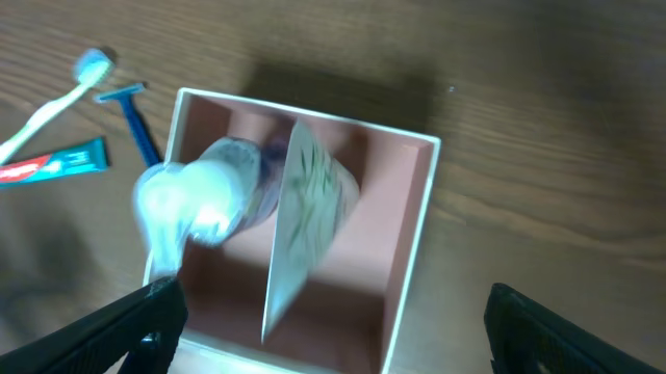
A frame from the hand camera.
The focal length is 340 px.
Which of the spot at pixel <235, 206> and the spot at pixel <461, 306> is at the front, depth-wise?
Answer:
The spot at pixel <235, 206>.
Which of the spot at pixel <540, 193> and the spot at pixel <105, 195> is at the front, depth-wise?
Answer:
The spot at pixel <540, 193>.
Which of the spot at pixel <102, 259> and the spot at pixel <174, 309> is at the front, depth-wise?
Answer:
The spot at pixel <174, 309>.
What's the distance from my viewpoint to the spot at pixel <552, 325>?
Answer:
About 66mm.
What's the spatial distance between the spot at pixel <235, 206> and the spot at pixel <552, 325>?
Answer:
About 191mm.
